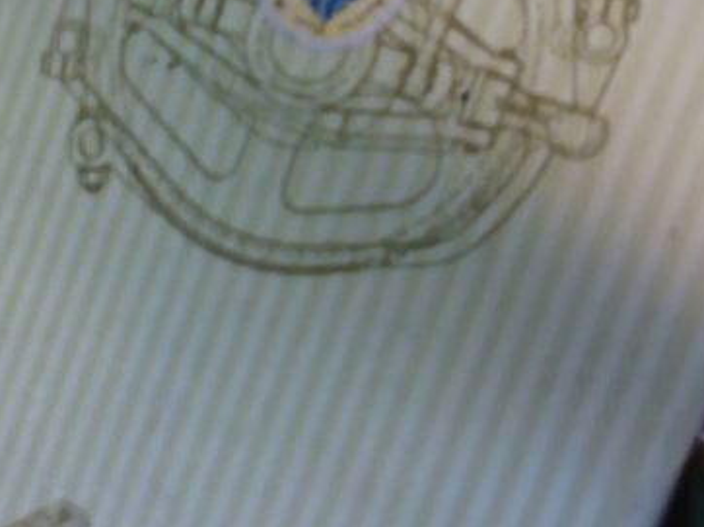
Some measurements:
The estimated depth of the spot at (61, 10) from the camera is 128 millimetres.
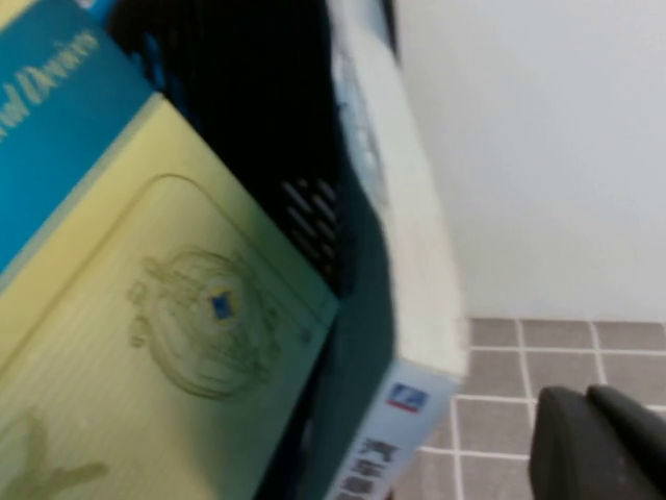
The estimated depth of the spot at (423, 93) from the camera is 341 millimetres.
